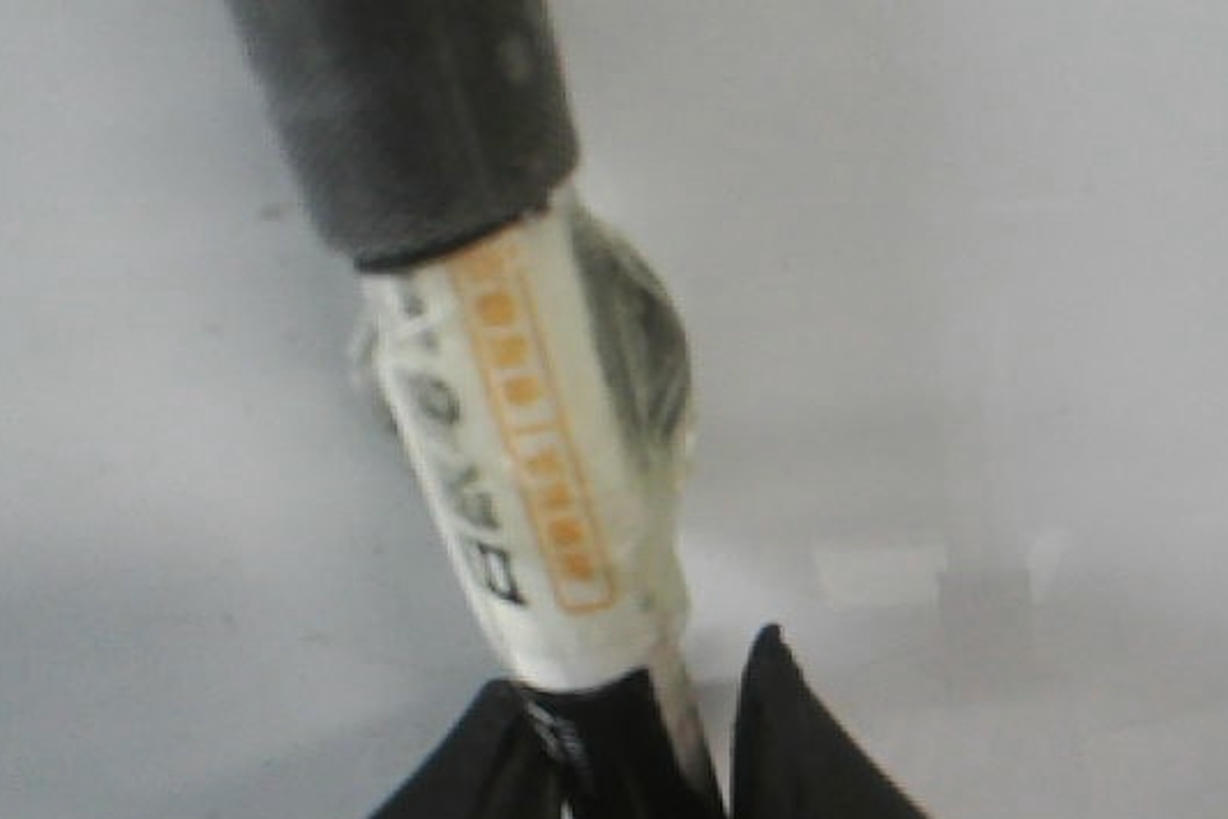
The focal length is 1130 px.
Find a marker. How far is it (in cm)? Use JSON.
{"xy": [527, 340], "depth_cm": 8.2}
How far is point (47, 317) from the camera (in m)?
0.10
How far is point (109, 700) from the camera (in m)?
0.12
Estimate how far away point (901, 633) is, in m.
0.14
